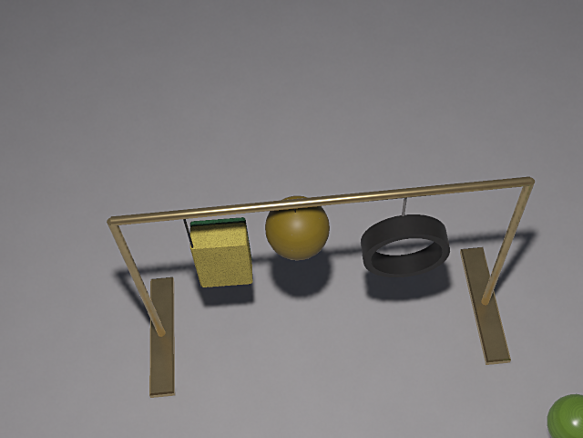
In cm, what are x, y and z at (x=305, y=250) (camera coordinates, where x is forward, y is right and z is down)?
(79.6, 1.4, 3.2)

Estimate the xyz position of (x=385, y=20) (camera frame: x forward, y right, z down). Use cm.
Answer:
(129.3, 15.4, -32.3)

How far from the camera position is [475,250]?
1.046 metres

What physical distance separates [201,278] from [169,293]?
0.525 ft

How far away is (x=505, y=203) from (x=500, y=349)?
224 mm

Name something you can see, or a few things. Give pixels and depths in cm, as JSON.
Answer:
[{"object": "ball", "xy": [297, 231], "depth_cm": 78.6}]

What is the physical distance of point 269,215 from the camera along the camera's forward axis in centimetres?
80.8

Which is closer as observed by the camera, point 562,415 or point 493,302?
point 562,415

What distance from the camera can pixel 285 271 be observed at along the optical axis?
3.463 ft

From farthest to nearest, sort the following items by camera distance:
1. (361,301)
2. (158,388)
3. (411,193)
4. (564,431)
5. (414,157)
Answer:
(414,157) > (361,301) > (158,388) > (564,431) > (411,193)

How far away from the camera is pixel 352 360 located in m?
0.985

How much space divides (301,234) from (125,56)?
2.057ft

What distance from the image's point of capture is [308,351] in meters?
0.994

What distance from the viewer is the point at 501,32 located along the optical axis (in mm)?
1268

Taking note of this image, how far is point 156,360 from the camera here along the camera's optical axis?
3.226 feet

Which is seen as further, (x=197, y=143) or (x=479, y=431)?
(x=197, y=143)

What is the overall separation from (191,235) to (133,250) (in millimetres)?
271

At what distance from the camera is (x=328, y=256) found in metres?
1.065
